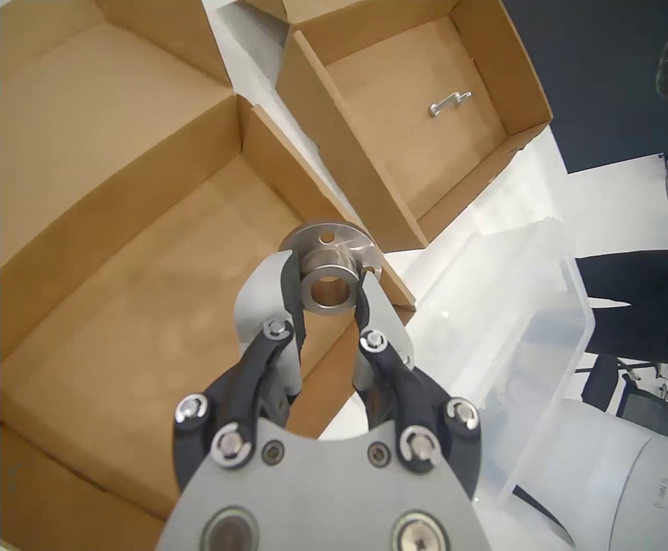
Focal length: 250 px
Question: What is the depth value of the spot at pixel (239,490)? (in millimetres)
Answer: 51

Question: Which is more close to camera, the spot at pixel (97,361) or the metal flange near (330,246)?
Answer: metal flange near (330,246)

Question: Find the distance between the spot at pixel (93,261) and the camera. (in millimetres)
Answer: 182

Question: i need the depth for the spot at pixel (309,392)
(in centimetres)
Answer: 24

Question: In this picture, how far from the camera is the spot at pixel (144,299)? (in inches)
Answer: 8

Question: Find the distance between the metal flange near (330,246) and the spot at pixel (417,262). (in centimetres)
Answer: 23

